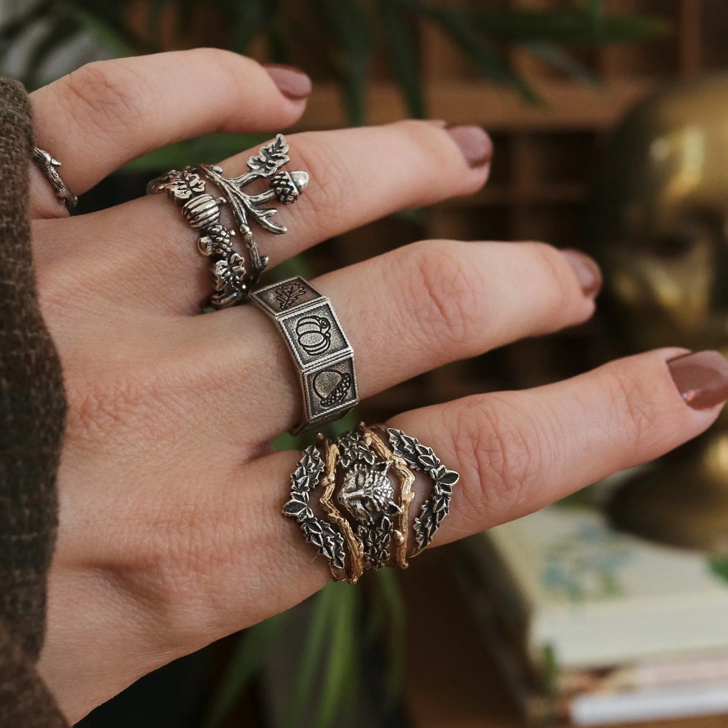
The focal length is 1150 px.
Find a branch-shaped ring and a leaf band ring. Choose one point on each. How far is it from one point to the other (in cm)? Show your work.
Branch-shaped ring: at (241, 209), depth ≈ 14.7 cm
Leaf band ring: at (367, 498), depth ≈ 13.6 cm
Difference in the image plane ≈ 3.9 cm
Depth difference = 14.7 - 13.6 = 1.1 cm
Distance = √(difference in the image plane² + depth difference²) = √(3.9² + 1.1²) = 4.1 cm
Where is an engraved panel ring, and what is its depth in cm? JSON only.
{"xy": [313, 348], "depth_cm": 14.1}
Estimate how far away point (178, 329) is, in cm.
14.6
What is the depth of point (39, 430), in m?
0.12
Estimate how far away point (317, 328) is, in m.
0.14
